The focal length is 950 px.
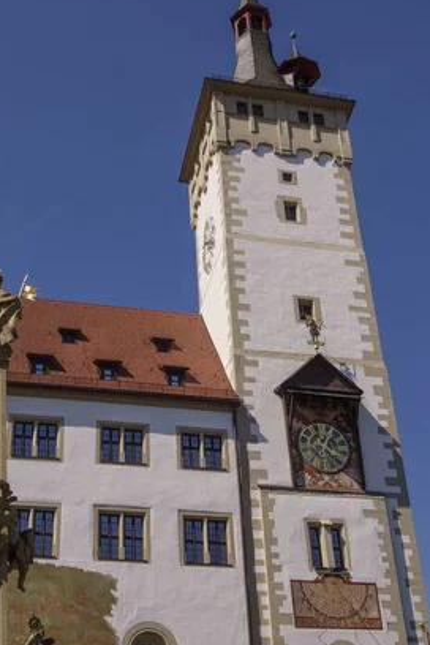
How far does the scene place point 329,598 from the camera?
2630 centimetres

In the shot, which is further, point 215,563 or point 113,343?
point 113,343

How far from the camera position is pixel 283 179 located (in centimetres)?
3496

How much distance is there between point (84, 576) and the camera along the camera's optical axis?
24815 millimetres

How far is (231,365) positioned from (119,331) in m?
4.36

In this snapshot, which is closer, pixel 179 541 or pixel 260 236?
pixel 179 541

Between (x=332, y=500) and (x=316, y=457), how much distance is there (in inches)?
55.5

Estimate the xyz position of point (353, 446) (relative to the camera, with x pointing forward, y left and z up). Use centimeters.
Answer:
(2916, -422, -379)

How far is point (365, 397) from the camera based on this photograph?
3040cm

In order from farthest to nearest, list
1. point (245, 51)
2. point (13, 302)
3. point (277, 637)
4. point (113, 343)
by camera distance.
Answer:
point (245, 51) > point (113, 343) > point (277, 637) > point (13, 302)

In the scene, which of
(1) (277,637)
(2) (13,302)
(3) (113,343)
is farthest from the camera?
(3) (113,343)

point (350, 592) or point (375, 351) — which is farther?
point (375, 351)

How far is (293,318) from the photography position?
1246 inches

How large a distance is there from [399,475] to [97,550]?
975 cm

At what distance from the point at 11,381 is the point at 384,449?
1155 cm

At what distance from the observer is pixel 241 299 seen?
104 feet

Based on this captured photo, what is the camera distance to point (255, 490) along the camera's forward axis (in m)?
27.5

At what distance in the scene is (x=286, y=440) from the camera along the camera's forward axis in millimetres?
28709

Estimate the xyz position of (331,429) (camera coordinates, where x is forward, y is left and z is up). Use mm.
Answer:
(29323, -3562, -3278)

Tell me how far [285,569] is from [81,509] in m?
5.91

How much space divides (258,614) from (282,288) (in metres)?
11.3

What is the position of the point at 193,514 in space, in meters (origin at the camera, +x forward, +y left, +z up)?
(26.63, 0.60, -5.40)

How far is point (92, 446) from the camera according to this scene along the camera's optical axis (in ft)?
88.5
